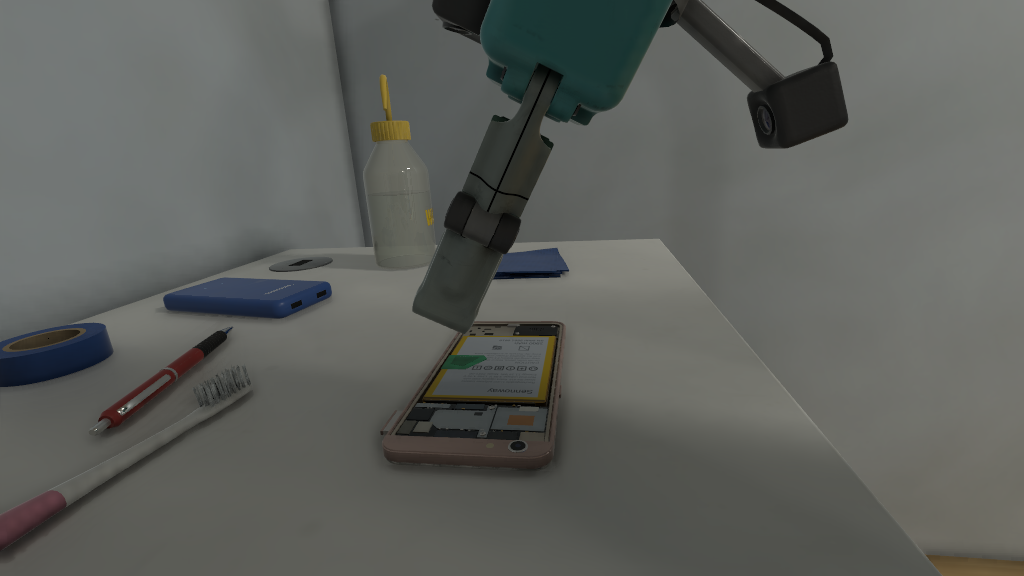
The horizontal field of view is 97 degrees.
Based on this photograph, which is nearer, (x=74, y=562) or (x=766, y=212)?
(x=74, y=562)

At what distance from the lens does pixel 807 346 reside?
2.889 ft

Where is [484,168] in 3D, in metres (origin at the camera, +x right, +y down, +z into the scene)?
(-0.010, -0.043, 0.165)

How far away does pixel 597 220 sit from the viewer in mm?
872

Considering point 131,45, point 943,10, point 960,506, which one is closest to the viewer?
point 131,45

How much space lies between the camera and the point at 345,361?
29.3 centimetres

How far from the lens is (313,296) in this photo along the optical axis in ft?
1.344

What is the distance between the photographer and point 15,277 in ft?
1.214

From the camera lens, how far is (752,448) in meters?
0.187

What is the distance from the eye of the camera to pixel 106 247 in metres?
0.441

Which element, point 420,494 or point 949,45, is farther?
point 949,45

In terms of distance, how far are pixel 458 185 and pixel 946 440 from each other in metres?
1.072

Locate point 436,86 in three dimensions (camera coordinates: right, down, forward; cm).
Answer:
(-13.9, -37.2, 84.6)

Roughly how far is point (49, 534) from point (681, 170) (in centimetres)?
86.4

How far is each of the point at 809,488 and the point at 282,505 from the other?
192mm

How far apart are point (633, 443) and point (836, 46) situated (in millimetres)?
849

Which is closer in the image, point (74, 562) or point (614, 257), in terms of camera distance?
point (74, 562)

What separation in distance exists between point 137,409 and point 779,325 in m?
0.952

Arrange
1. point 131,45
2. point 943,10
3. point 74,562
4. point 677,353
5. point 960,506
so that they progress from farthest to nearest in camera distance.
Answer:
point 960,506 → point 943,10 → point 131,45 → point 677,353 → point 74,562

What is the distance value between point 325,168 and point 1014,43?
1118 millimetres

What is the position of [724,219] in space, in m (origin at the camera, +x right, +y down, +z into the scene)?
(0.388, -0.125, 0.837)

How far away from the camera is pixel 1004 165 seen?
0.749 metres

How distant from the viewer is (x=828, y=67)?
16.0cm
